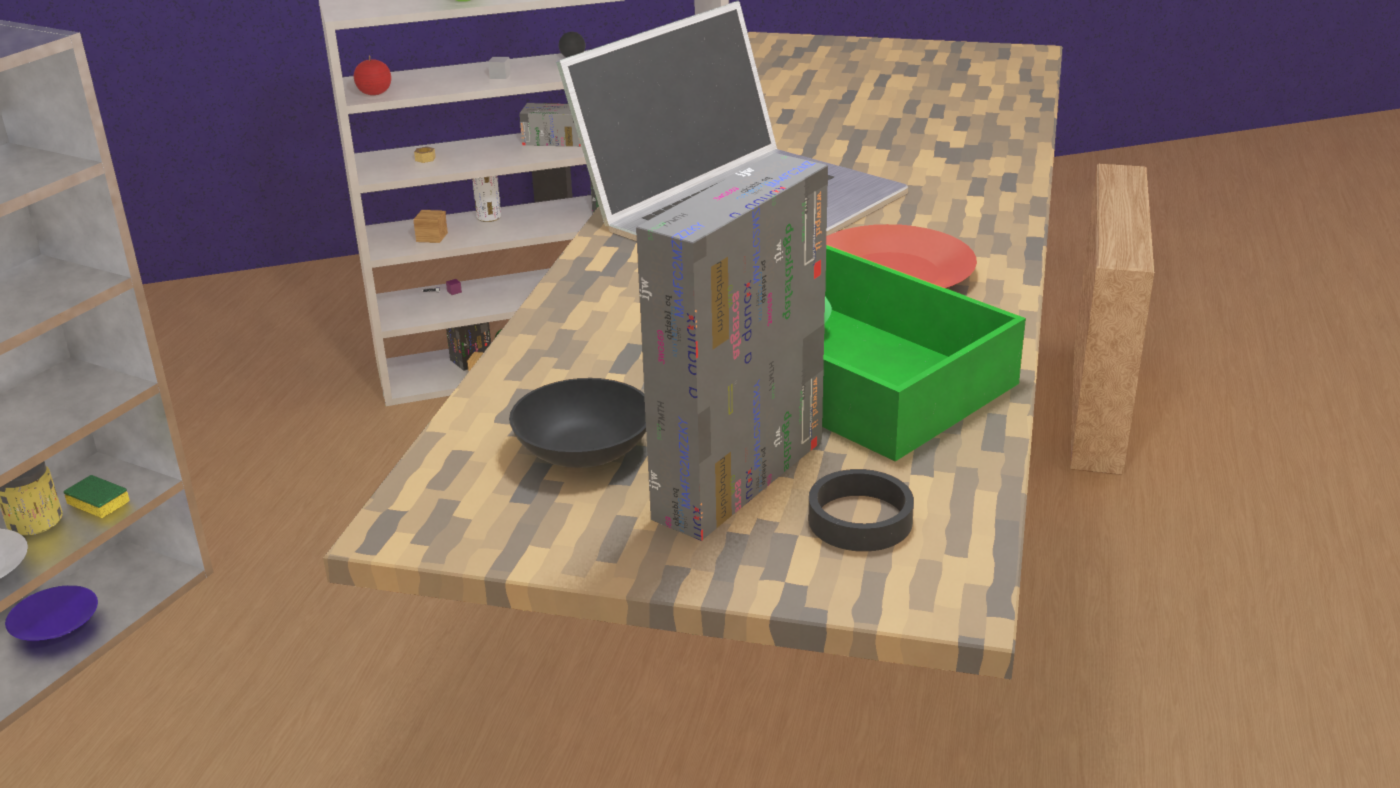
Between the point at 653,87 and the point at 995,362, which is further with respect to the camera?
the point at 653,87

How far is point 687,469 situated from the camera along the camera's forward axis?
117.6 cm

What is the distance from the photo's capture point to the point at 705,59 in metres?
1.89

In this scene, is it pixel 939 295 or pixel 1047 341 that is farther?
pixel 1047 341

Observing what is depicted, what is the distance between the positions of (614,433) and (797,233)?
0.29 m

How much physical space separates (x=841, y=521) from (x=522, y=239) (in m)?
1.92

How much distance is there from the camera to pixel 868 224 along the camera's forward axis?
1783 mm

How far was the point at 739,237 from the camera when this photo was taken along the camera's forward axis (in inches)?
43.91

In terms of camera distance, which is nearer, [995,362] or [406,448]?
[995,362]

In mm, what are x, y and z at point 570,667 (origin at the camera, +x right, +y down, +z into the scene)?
(-215, 453, 2324)

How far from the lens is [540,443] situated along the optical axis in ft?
4.38

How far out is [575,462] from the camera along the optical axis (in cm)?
127.3

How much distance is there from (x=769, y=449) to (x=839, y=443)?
106 mm

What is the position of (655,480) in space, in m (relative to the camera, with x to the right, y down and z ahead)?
(-0.038, 0.074, 1.207)

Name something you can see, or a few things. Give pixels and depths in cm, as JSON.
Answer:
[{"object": "laptop", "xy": [685, 122], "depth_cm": 186.4}, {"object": "bowl", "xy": [580, 421], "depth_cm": 136.8}]

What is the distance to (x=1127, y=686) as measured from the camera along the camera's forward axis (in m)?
2.25

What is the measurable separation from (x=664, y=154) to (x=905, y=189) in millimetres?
322

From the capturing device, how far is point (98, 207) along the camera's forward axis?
2.21 metres
